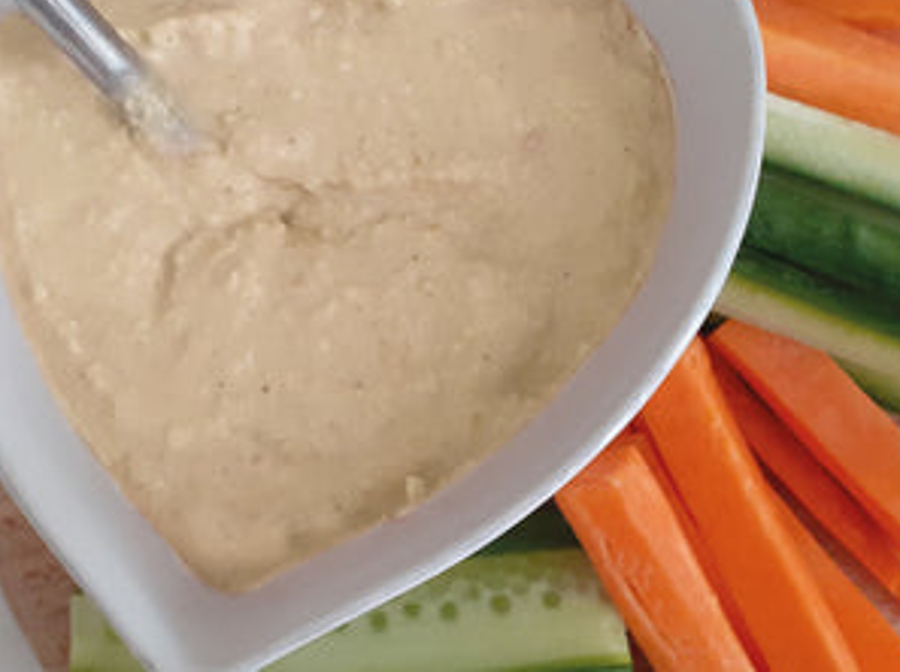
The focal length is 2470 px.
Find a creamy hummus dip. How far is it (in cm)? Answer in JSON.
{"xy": [319, 219], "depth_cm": 36.8}
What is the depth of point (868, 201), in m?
0.404
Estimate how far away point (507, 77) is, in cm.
37.4
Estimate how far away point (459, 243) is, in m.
0.368
